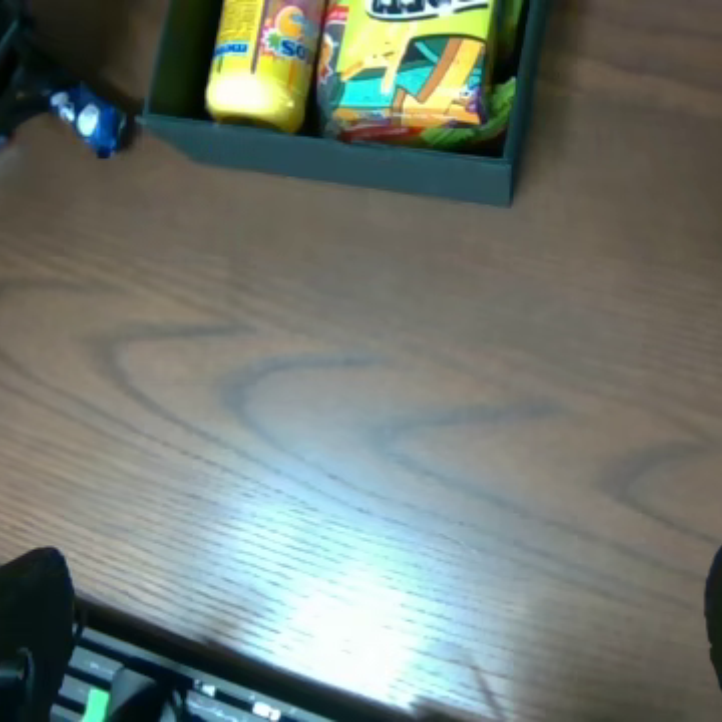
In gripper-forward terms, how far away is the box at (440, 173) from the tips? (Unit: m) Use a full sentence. For the fingertips to be even with the box at (440, 173), the arm must advance 0.284 m.
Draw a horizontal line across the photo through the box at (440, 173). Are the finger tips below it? Yes.
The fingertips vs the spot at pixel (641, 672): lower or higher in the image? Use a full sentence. The fingertips are higher in the image.
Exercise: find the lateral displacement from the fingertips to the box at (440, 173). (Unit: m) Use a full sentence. Taken left-right from the claw, the box at (440, 173) is located 0.030 m right.
